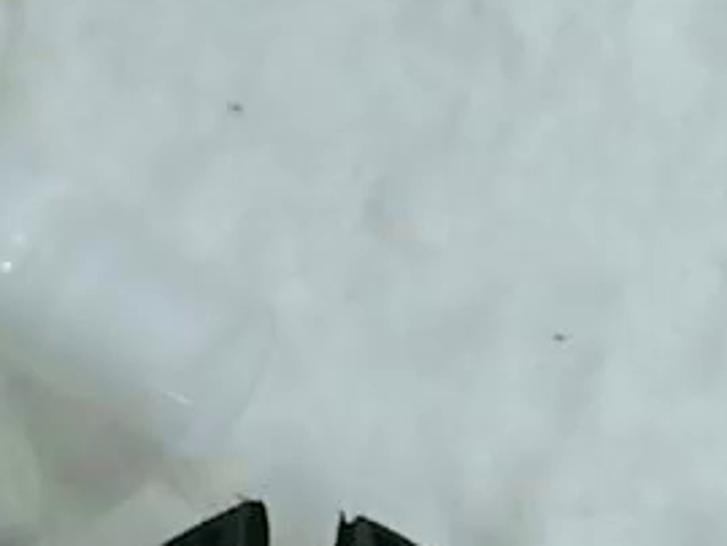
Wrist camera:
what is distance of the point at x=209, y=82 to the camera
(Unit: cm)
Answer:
15.1
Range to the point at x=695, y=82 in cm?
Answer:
14.9
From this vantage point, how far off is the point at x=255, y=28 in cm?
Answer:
15.2
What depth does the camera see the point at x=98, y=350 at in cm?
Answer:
14.1
